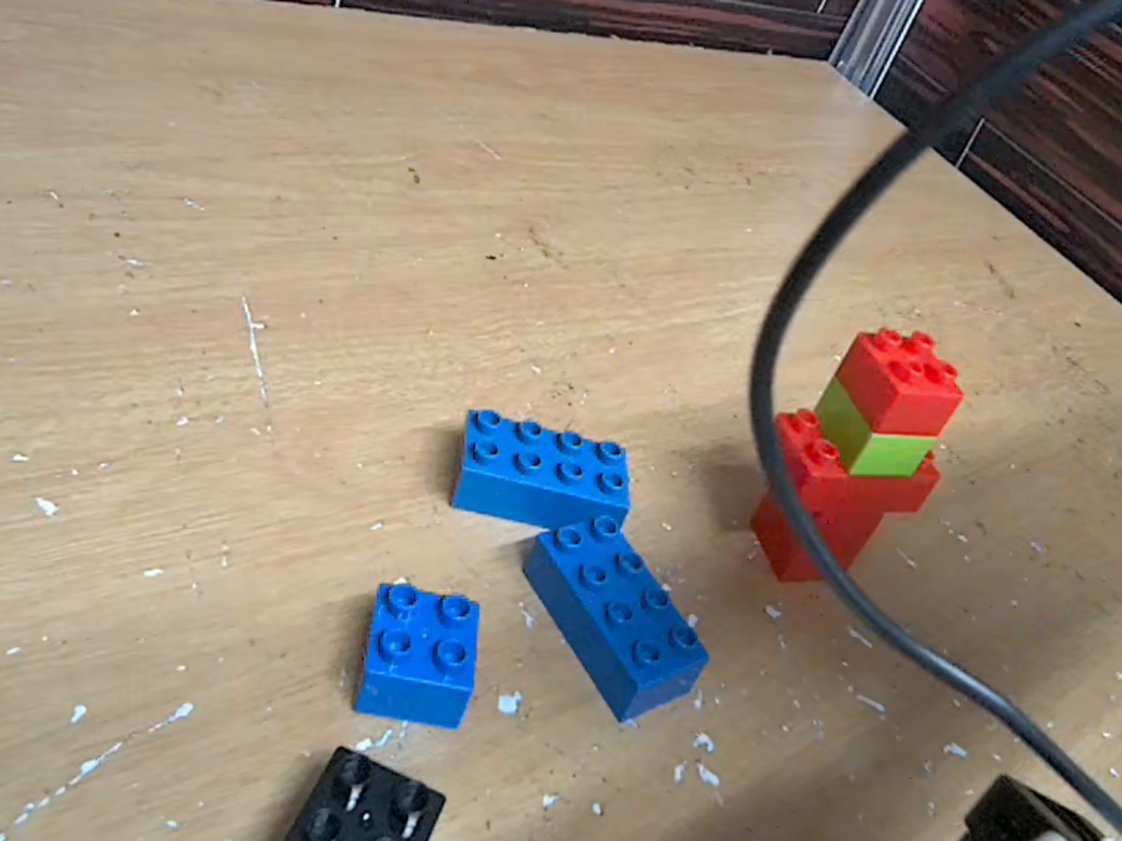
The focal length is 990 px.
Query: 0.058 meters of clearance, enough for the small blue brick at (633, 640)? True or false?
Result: true
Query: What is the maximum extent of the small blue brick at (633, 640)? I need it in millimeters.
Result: about 63 millimeters
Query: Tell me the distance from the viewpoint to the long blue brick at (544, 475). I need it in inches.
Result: about 13.9 inches
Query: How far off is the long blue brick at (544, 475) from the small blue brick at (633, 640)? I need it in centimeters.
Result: about 6.8 centimeters
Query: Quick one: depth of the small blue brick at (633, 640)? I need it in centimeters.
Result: about 31.5 centimeters
